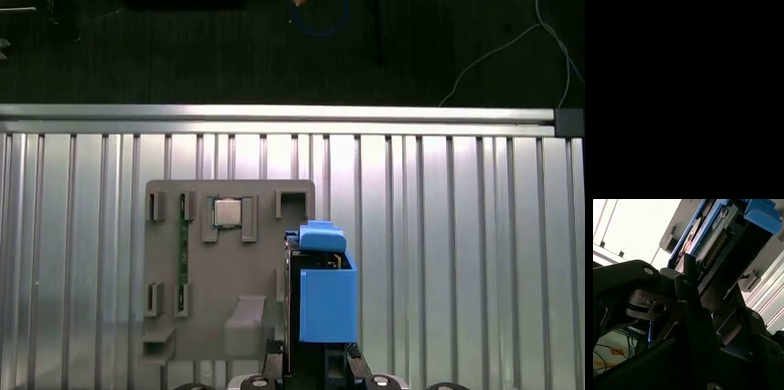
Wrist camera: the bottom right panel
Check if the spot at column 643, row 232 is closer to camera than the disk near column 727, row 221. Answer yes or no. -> No
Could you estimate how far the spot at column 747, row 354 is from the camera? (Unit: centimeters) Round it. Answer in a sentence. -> The spot at column 747, row 354 lies at roughly 10 centimeters from the camera.
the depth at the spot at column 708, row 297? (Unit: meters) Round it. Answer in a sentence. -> Seen from the camera, the spot at column 708, row 297 lies at a depth of 0.14 meters.
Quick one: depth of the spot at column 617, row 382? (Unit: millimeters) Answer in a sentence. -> The estimated depth of the spot at column 617, row 382 from the camera is 63 millimeters.
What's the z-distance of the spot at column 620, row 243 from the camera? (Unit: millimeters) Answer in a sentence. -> The camera is separated from the spot at column 620, row 243 by 448 millimeters.
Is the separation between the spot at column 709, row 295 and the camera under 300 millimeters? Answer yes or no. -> Yes
